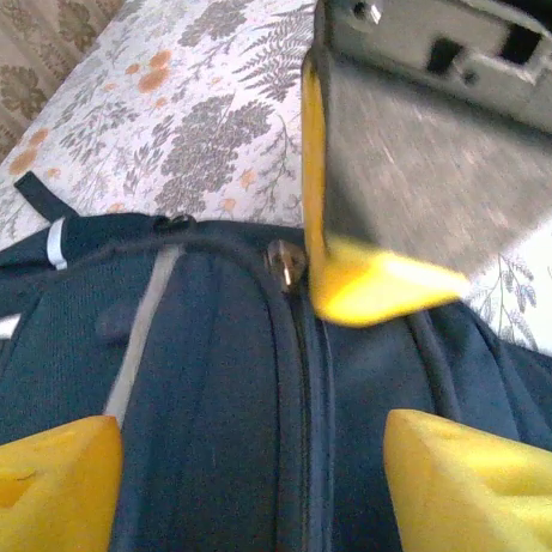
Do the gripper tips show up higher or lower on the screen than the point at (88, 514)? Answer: higher
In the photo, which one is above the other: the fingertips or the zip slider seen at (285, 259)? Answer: the zip slider seen at (285, 259)
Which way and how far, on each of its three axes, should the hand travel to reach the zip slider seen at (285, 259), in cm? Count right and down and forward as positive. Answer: (+1.0, -1.5, +5.3)
